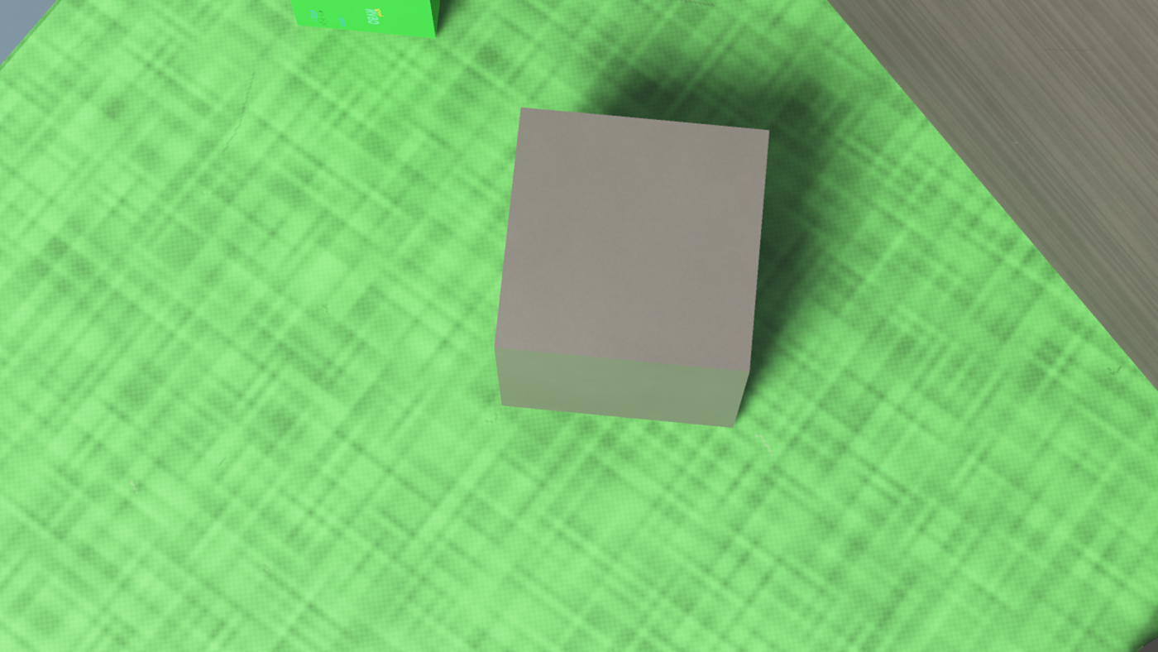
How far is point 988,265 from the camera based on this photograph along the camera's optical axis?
613 mm

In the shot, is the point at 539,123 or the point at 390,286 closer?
the point at 539,123

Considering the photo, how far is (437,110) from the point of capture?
624 millimetres

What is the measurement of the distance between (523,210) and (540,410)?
6.8 centimetres

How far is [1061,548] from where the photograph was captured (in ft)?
1.948

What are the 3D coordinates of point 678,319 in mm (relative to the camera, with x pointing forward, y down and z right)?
(548, -1, 23)

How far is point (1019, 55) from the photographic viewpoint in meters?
0.546

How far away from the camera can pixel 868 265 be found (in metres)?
0.613

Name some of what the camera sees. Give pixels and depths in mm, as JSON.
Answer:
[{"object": "block", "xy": [630, 267], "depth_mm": 551}]

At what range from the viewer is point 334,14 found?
2.031ft

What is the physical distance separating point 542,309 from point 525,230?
2.0cm

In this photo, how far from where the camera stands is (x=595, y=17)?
63.1 centimetres

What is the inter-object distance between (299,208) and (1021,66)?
0.622 feet

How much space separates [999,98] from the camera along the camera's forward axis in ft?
1.877

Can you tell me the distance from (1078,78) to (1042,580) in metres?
0.135

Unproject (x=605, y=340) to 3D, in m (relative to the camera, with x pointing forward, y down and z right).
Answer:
(0.547, 0.003, 0.006)

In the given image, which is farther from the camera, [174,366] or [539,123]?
[174,366]
